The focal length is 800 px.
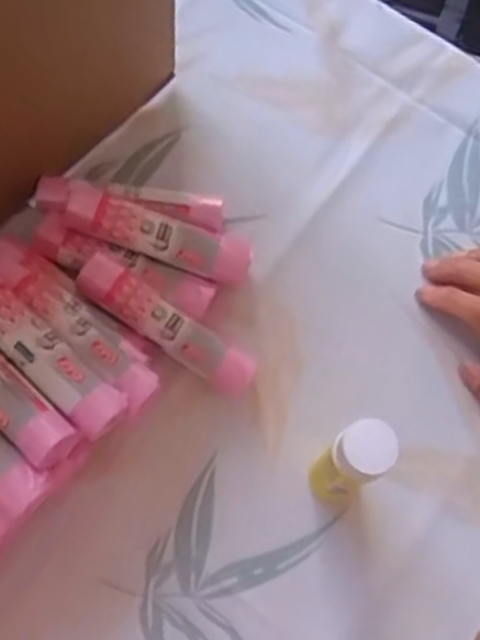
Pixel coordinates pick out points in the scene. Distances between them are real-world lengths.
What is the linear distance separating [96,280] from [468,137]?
0.916ft

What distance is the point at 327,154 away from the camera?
571mm

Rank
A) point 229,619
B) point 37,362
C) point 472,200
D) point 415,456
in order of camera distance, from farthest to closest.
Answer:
point 472,200, point 415,456, point 229,619, point 37,362

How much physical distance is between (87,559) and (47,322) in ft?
0.472

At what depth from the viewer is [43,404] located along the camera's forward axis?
0.404m

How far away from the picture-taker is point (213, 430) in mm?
491

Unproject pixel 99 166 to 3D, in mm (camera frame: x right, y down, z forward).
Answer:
(-99, -106, 556)

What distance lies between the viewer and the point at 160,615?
456 millimetres

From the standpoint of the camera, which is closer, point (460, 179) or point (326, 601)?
point (326, 601)

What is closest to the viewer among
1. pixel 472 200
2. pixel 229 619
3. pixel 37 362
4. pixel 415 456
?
pixel 37 362

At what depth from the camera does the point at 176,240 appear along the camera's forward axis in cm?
50.2

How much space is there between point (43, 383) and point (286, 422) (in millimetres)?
165

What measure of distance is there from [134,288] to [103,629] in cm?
20.2

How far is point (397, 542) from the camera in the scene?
0.484m

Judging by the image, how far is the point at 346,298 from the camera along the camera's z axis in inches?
21.07

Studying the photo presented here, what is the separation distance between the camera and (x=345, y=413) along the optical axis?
1.674 ft

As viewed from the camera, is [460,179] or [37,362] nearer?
[37,362]

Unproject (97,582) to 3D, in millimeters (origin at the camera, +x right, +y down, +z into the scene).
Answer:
(-84, 155, 455)

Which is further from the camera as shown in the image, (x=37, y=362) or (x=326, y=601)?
(x=326, y=601)

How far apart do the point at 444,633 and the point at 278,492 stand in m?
0.124

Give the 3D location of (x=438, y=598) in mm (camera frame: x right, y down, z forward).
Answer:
(116, 165, 474)

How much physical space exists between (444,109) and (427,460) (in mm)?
248

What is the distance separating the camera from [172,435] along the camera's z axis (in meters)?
0.485
